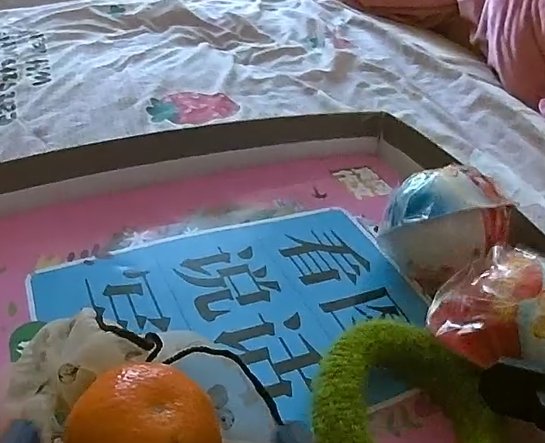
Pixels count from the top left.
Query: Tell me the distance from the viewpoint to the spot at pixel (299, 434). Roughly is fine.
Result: roughly 11 centimeters
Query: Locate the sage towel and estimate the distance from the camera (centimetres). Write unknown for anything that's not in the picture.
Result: unknown
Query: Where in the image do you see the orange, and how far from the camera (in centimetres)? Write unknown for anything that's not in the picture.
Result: (142, 440), 10 centimeters
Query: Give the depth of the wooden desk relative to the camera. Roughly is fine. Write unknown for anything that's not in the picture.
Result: unknown
